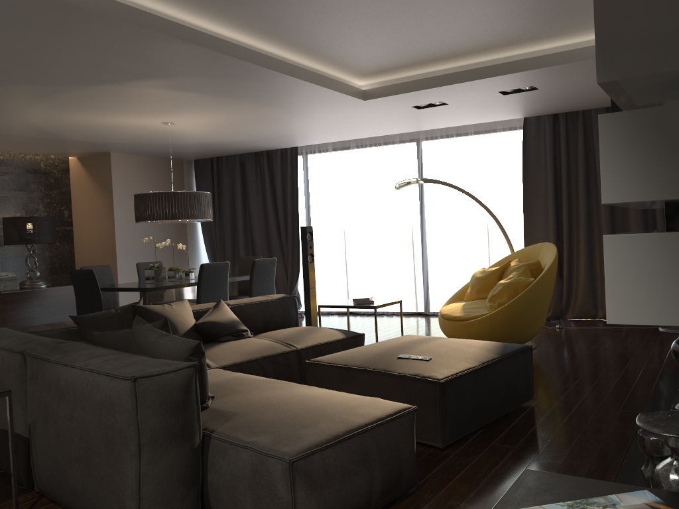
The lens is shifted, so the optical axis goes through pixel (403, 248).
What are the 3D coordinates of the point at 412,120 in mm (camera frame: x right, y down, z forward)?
(102, -1521, 6908)

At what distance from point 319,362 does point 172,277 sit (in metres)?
3.47

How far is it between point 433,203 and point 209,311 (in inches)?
173

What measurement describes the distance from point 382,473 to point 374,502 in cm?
11

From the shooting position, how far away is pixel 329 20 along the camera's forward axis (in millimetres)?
4136

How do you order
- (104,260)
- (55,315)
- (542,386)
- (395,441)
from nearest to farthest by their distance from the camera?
(395,441) < (542,386) < (55,315) < (104,260)

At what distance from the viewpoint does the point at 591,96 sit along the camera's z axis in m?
6.10

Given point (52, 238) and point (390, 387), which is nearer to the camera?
point (390, 387)

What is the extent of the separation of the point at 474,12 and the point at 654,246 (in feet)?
12.1

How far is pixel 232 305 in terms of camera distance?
4620mm

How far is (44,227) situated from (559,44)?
6750 mm

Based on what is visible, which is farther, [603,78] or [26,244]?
[26,244]

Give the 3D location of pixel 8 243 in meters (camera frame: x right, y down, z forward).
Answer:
(-5.06, -0.07, 7.48)

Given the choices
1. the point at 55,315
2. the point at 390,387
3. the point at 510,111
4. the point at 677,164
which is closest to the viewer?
the point at 677,164

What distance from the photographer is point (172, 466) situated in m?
2.15

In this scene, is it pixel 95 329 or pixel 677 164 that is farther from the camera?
pixel 95 329

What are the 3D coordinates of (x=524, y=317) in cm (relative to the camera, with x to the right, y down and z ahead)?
(104, 59, 505)

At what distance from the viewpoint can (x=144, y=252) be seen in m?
8.58

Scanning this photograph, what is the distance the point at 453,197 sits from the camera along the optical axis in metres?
7.95

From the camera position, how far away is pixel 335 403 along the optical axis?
101 inches

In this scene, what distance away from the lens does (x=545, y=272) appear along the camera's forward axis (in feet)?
16.8

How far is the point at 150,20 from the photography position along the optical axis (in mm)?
3656

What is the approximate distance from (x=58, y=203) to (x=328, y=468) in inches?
314
